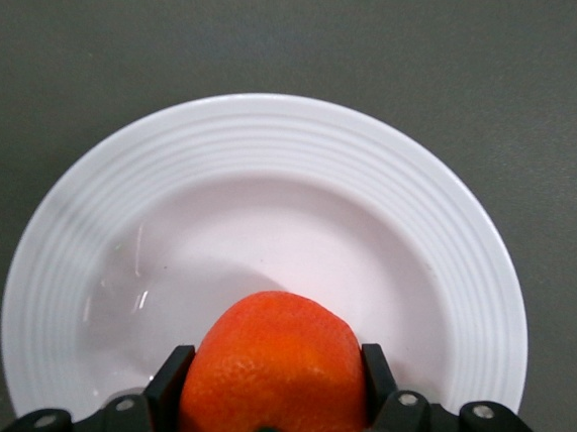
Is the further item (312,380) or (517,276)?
(517,276)

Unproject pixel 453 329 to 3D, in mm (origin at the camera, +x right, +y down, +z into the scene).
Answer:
(71, 49, 163)

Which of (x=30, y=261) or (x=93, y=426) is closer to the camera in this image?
(x=93, y=426)

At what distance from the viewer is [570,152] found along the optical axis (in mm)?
175

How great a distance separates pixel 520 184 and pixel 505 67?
5.3 cm

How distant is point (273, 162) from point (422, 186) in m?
0.060

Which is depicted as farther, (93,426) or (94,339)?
(94,339)

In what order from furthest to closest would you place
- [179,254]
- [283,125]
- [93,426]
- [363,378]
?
[179,254] → [283,125] → [363,378] → [93,426]

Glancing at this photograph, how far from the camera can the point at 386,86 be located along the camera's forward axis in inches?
6.97

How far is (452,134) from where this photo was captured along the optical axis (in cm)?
17.8

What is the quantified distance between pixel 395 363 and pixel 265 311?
0.079m

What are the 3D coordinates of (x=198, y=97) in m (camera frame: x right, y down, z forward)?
(-0.041, -0.054, 0.183)

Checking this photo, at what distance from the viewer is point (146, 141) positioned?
154mm

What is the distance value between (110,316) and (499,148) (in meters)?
0.193

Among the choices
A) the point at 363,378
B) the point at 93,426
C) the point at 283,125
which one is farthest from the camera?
the point at 283,125

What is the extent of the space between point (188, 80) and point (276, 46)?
4.3 cm

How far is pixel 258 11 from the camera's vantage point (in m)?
0.177

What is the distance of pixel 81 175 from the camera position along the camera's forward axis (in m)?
0.156

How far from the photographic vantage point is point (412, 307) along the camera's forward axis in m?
0.171

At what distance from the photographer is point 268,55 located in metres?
0.179

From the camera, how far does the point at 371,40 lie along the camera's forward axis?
17.5 cm

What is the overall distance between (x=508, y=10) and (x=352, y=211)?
0.112m

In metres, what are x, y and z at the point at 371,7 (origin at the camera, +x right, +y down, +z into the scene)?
(0.037, -0.092, 0.173)
